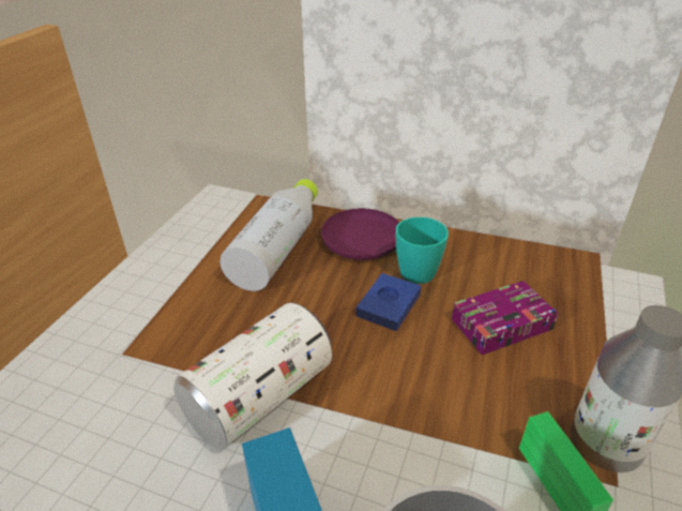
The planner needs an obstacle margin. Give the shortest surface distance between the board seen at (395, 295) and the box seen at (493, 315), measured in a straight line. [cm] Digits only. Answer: 4
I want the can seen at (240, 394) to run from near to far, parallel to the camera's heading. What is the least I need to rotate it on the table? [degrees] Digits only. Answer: 44
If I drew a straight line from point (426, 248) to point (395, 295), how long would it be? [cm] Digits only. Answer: 6
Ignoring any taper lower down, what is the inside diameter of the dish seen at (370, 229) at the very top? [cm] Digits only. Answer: 9
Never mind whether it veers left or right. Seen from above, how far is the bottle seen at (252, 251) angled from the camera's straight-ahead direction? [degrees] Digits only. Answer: 20
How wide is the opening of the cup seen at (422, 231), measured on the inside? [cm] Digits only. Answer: 5
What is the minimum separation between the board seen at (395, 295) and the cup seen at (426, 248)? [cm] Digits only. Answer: 1
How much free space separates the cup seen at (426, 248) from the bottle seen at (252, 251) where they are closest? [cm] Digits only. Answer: 11
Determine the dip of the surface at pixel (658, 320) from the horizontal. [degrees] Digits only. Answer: 0
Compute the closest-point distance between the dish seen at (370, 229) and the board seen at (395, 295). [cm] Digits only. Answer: 3
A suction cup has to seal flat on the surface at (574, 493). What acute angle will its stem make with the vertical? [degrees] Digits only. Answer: 90
